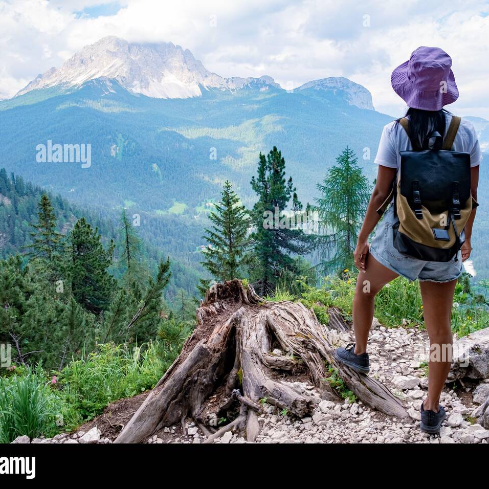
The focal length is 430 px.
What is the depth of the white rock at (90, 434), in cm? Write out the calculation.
Opposite edges: (80, 443), (99, 429)
Actual span ≈ 19.9 cm
Span in the image = √((99 − 80)² + (443 − 429)²) = 24 px
Distance = focal length × actual span / span in the image = 430 × 19.9 / 24 = 356.5 cm
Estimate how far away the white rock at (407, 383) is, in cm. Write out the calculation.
Opposite edges: (391, 381), (419, 384)
Actual span ≈ 25.3 cm
Span in the image = √((419 − 391)² + (384 − 381)²) = 28 px
Distance = focal length × actual span / span in the image = 430 × 25.3 / 28 = 388.5 cm
